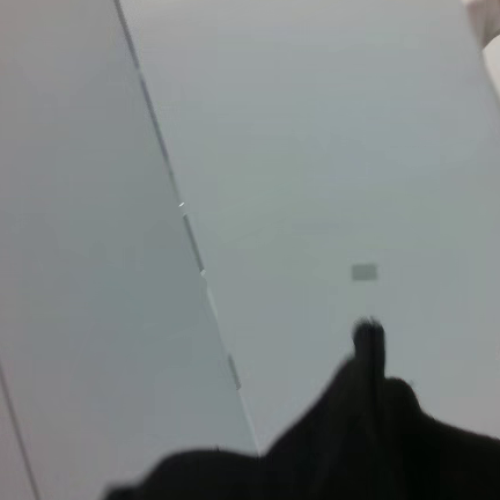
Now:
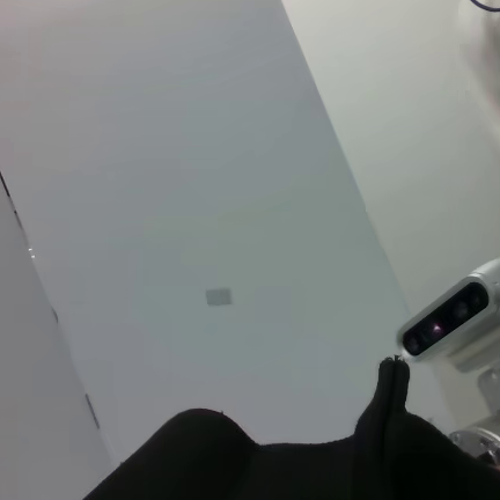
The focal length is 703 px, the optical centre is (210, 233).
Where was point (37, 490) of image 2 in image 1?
[185, 437]
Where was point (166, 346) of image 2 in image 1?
[307, 316]
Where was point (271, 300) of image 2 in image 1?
[418, 280]
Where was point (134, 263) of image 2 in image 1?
[282, 234]
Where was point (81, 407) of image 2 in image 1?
[223, 366]
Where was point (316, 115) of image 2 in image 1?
[481, 94]
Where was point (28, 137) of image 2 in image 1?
[188, 107]
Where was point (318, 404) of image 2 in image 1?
[460, 387]
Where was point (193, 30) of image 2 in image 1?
[357, 5]
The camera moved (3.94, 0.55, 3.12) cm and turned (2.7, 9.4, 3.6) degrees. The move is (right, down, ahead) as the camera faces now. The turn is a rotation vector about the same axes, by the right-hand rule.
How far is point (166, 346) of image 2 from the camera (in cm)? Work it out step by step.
In image 1: (307, 316)
Lens distortion: small
With the camera's turn undone = (307, 316) rotated by (-2.7, -9.4, -3.6) degrees = (197, 346)
Shift in x = 197 − 166 = 31 px
Pixels from centre = 197 − 210 = -13 px
Depth = (focal length × move right − pixels from centre × move ahead) / shift = (703 × 3.94 − (-13) × 3.12) / 31 = (2769.82 − (-40.56)) / 31 = 2810.38 / 31 = 90.7 cm
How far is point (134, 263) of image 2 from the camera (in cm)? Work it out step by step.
In image 1: (282, 234)
Lens distortion: small
With the camera's turn undone = (282, 234) rotated by (-2.7, -9.4, -3.6) degrees = (167, 266)
Shift in x = 167 − 134 = 33 px
Pixels from centre = 167 − 210 = -43 px
Depth = (focal length × move right − pixels from centre × move ahead) / shift = (703 × 3.94 − (-43) × 3.12) / 33 = (2769.82 − (-134.16)) / 33 = 2903.98 / 33 = 88.0 cm
